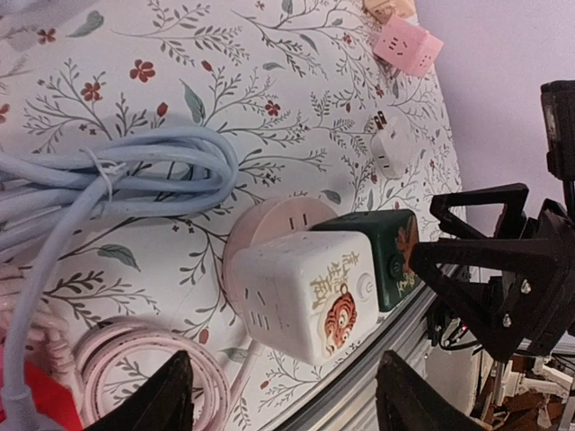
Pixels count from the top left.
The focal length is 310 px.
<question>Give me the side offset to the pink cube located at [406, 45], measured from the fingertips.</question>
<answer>143mm to the right</answer>
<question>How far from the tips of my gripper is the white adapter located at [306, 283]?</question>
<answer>about 41mm</answer>
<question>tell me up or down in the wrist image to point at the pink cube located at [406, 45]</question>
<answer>up</answer>
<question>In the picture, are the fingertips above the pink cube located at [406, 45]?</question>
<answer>no</answer>
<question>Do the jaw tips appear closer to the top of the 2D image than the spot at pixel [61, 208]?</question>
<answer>no</answer>
